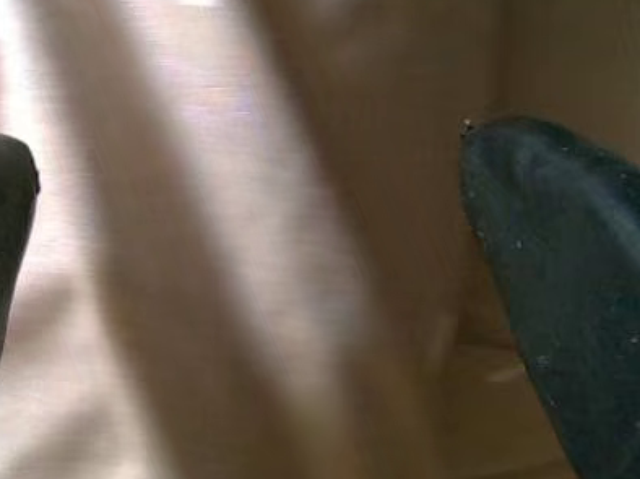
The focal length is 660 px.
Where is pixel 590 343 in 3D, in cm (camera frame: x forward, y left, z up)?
(7.4, -2.9, -1.1)

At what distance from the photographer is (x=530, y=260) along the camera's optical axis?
8.5 centimetres

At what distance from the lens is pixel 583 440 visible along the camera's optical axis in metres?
0.08

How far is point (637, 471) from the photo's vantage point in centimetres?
6.9

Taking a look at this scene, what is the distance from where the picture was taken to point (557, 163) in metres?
0.08

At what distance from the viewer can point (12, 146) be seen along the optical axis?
9.0cm

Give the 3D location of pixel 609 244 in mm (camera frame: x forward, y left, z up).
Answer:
(70, -29, -1)

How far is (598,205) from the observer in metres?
0.07

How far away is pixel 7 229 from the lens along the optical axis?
0.08 m

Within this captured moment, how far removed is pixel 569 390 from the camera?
0.258 ft

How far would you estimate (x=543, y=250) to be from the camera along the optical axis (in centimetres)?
8.2
